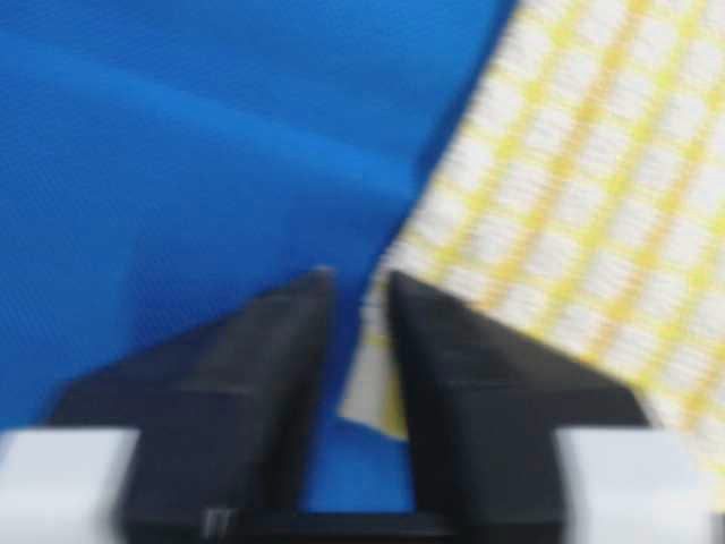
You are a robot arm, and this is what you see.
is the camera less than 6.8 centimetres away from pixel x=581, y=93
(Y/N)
N.
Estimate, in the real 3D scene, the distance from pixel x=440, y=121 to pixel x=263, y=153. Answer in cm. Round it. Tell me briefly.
Pixel x=263, y=153 lies at a distance from pixel x=440, y=121 of about 4 centimetres.
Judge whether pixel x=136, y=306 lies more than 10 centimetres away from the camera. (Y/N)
Y.
